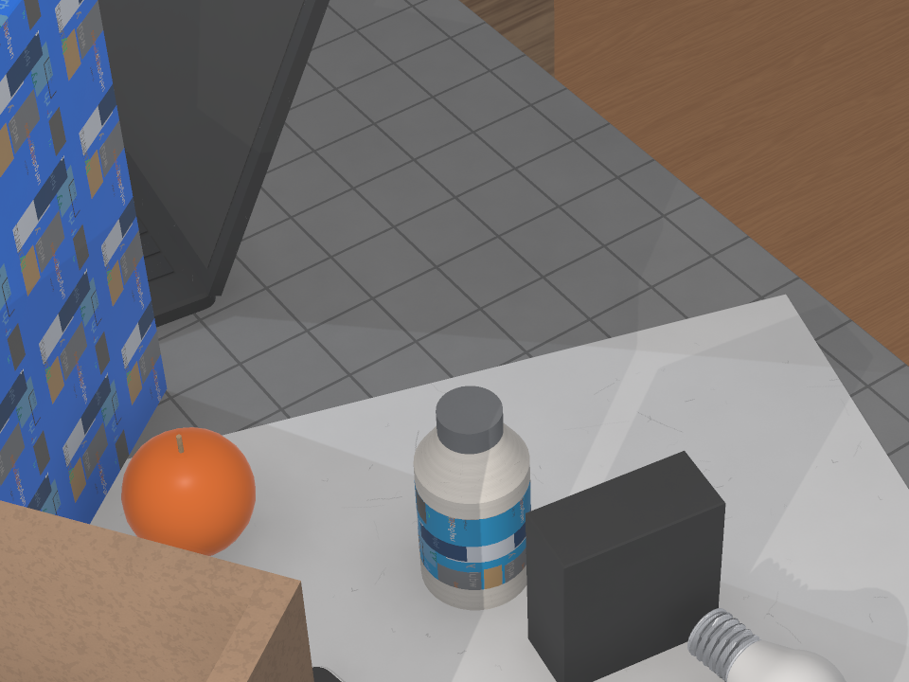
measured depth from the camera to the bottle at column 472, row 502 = 101 centimeters
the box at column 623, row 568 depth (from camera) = 98 centimeters
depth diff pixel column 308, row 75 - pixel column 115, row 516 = 25 centimeters
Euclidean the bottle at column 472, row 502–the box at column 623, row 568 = 8 centimeters
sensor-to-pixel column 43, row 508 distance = 105 centimeters
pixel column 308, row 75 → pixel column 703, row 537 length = 49 centimeters
